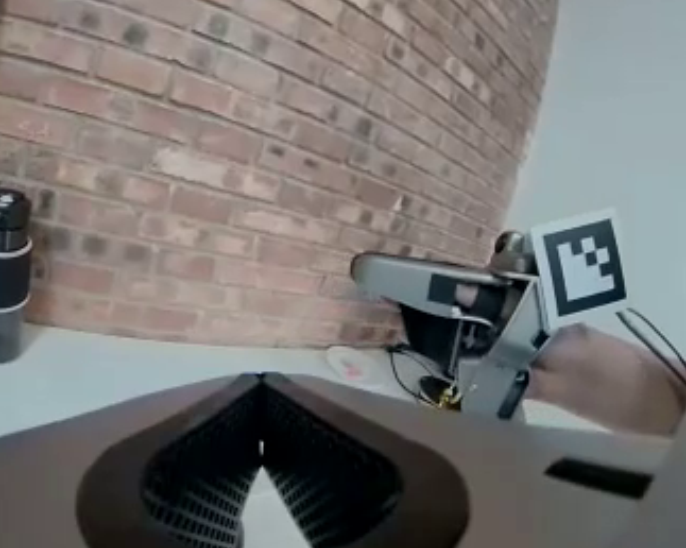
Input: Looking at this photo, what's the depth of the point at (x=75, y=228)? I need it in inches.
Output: About 15.3 in from the camera.
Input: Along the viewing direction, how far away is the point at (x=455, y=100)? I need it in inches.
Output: About 29.2 in.
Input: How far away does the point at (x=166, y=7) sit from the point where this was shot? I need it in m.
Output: Around 0.323 m.
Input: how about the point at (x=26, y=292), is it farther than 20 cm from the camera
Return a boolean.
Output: True
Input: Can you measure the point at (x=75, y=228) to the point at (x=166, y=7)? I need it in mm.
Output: They're about 381 mm apart.
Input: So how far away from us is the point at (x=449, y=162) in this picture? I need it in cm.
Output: About 81.1 cm from the camera.
